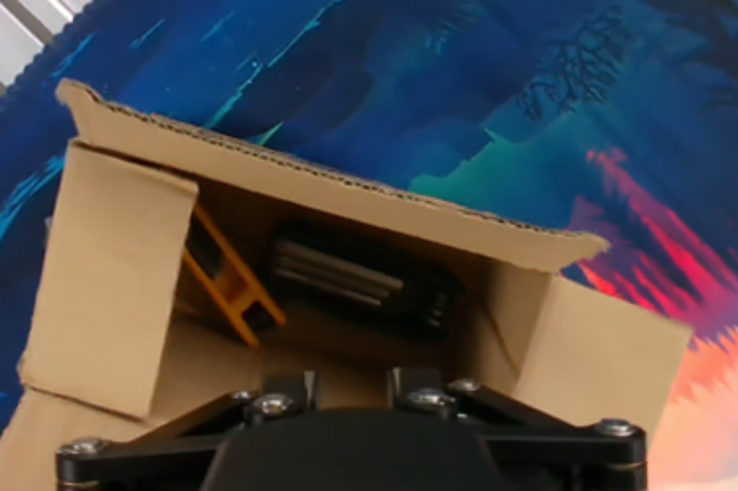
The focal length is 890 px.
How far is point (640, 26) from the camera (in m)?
0.511
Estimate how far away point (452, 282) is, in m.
0.499
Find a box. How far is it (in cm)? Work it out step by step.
Pixel: (133, 359)
Endpoints: (39, 293), (658, 417)
Span in the image = √((658 − 39)² + (417 − 293)²) = 631 px
Real span ≈ 25.9 cm
Distance = focal length × real span / span in the image = 890 × 25.9 / 631 = 36.5 cm
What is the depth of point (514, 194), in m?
0.517
